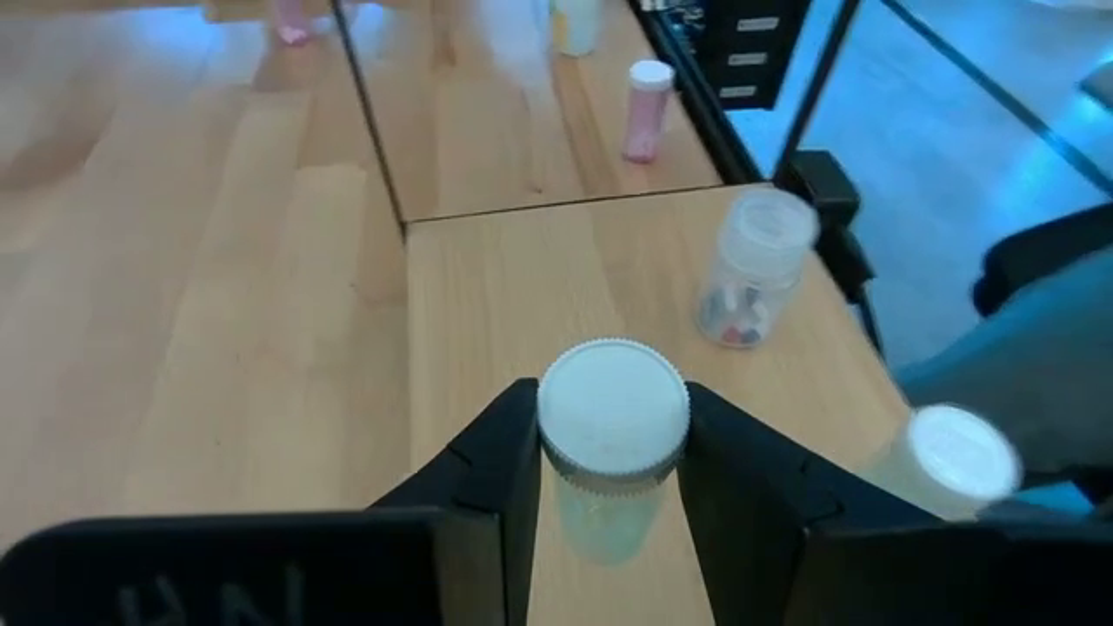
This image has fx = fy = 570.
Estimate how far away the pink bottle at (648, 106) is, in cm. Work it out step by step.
True size ≈ 6.6 cm
Edges: (644, 163), (653, 60)
Size in pixels = √((653 − 644)² + (163 − 60)²) = 103 px
Distance = focal length × true size / size in pixels = 570 × 6.6 / 103 = 36.5 cm
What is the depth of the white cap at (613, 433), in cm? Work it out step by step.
True size ≈ 2.8 cm
Edges: (613, 339), (613, 491)
Size in pixels = 491 − 339 = 152 px
Distance = focal length × true size / size in pixels = 570 × 2.8 / 152 = 10.5 cm
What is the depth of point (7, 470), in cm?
24.9
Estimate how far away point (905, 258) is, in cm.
142.0
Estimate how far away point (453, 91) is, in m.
0.44
